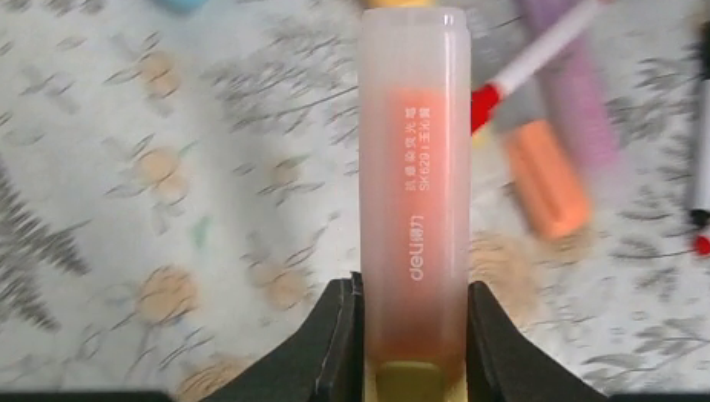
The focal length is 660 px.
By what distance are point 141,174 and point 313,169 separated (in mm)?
58

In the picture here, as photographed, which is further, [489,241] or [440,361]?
[489,241]

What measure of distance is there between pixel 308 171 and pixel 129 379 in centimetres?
9.1

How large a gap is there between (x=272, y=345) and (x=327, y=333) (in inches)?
4.89

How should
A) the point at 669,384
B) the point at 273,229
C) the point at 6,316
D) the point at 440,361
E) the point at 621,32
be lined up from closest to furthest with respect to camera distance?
the point at 440,361 < the point at 6,316 < the point at 273,229 < the point at 669,384 < the point at 621,32

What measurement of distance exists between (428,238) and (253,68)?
0.137 m

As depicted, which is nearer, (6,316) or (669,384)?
(6,316)

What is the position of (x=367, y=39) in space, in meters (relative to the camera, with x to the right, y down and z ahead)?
(0.003, -0.033, 0.135)

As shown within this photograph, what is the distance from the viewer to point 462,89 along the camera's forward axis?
0.446 ft

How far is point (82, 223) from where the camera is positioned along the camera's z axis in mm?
222

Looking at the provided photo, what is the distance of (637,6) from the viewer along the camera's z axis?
0.303 meters

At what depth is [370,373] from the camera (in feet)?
0.451

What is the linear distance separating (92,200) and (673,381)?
232 mm

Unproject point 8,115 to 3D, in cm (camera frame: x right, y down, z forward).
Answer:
(-11.1, -2.7, 22.4)

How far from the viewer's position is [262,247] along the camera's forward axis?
233 mm

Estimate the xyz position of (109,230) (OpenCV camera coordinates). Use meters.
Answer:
(-0.079, 0.010, 0.223)

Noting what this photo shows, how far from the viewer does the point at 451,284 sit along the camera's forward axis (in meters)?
0.136

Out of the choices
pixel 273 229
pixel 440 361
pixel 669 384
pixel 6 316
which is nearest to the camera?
pixel 440 361

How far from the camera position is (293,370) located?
9.1cm

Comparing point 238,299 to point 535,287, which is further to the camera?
point 535,287

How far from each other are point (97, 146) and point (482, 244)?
0.141m

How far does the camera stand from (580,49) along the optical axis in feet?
0.886

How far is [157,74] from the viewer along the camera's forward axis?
0.239 metres
